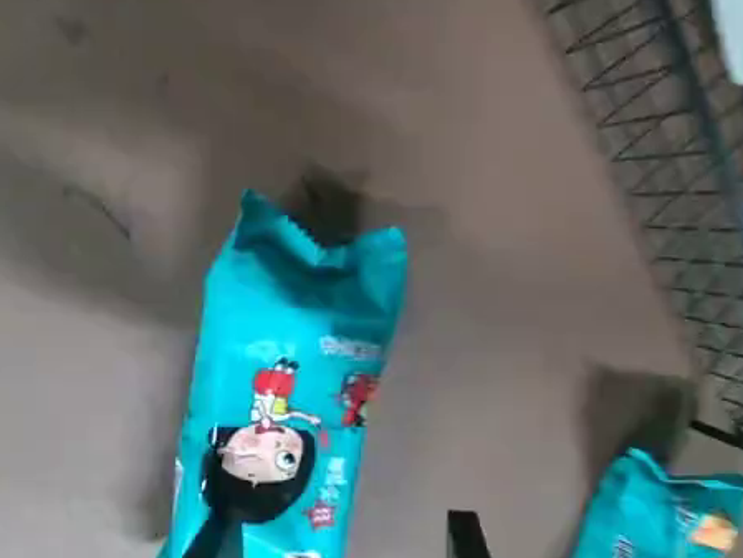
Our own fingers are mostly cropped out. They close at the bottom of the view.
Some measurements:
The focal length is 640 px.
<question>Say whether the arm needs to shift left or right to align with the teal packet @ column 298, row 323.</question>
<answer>Left</answer>
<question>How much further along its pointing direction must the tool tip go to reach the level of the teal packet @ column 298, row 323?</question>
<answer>1.4 cm</answer>
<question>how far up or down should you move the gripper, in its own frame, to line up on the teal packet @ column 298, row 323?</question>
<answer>Up: 5.0 cm</answer>
